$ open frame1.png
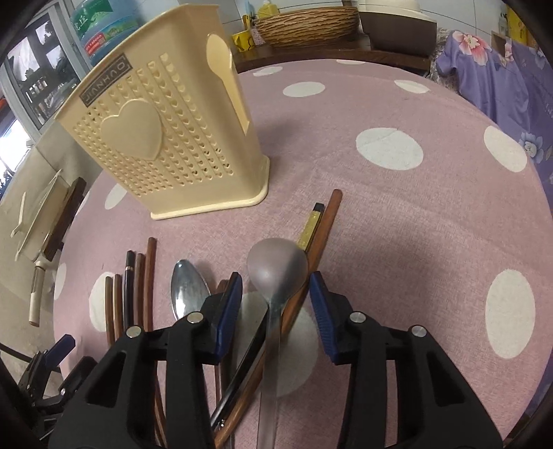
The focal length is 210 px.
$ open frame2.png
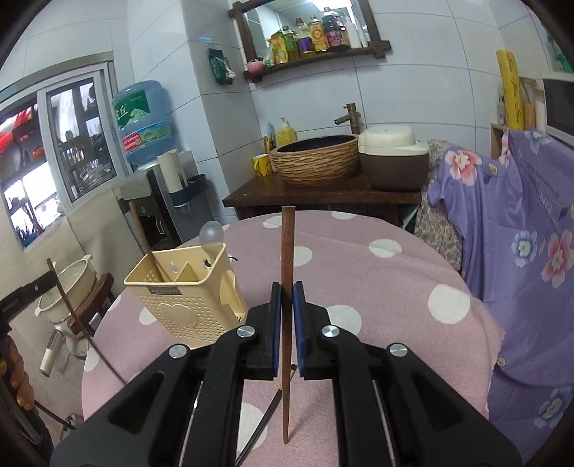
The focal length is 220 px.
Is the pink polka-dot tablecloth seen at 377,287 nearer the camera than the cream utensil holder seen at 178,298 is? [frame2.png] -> No.
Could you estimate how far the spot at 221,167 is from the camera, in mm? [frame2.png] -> 936 millimeters.
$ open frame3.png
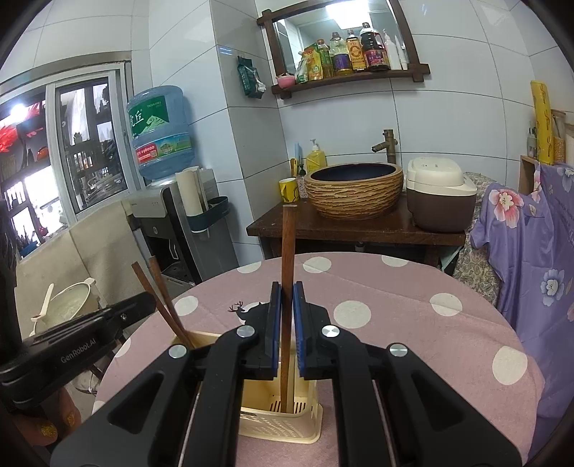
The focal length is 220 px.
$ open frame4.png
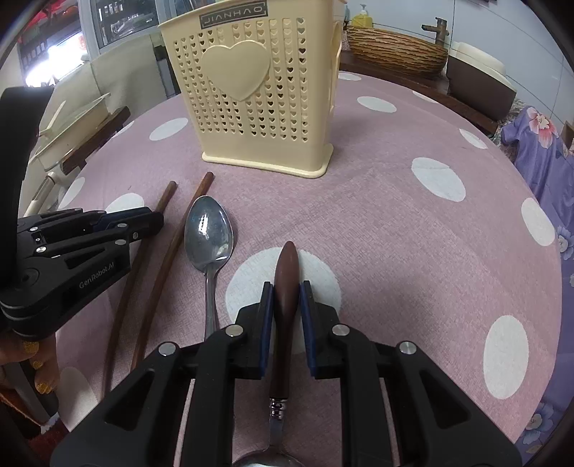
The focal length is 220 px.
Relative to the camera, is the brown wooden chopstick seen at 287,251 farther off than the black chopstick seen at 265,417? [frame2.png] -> No.
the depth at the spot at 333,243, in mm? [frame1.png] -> 140 millimeters.
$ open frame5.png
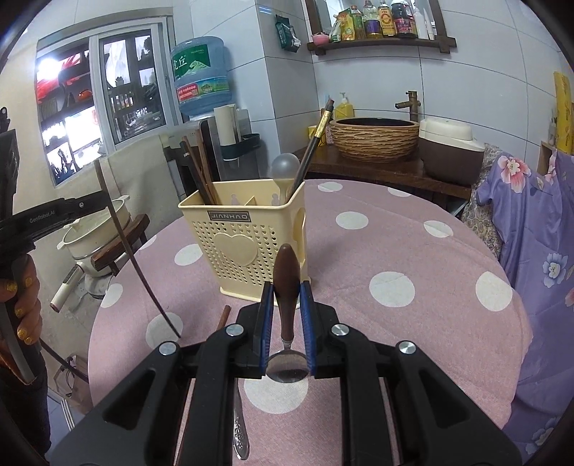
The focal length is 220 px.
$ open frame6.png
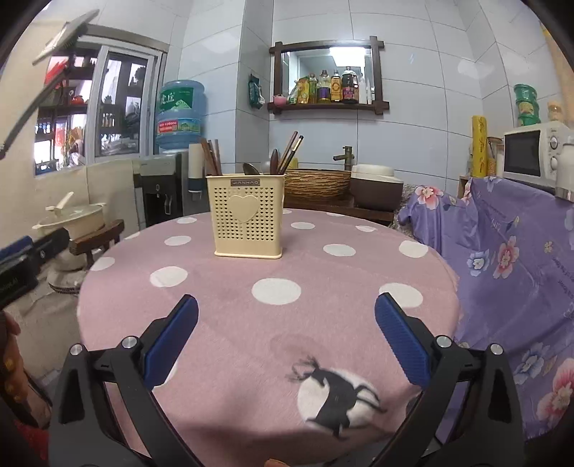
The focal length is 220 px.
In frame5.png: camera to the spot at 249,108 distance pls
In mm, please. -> 919 millimeters.
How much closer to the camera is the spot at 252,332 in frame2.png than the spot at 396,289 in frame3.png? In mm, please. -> 317 millimeters.
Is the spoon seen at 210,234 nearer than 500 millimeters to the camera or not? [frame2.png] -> Yes.
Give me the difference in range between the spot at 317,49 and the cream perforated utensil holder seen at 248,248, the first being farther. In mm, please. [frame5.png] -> 627 millimeters.
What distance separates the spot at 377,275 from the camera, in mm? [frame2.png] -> 357 millimeters.
